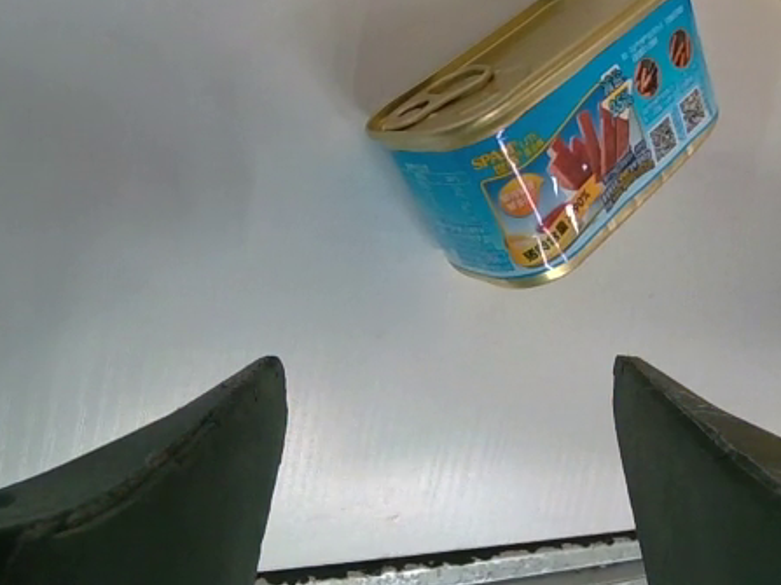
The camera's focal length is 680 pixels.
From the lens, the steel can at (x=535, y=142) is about 0.16 m away.
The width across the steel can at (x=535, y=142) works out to 0.09 m.
